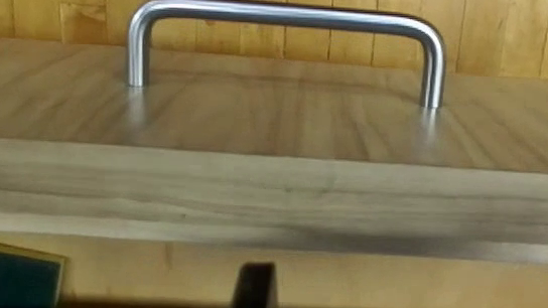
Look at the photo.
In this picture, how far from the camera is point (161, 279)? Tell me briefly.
I'd estimate 31.7cm.
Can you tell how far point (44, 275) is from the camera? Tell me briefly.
It's roughly 31.0cm from the lens.
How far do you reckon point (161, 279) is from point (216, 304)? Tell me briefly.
Approximately 2.5cm.
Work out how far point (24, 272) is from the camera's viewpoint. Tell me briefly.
31.0cm or so.
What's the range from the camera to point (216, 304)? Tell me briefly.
It's 31.8cm away.
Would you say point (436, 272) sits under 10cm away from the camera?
nope
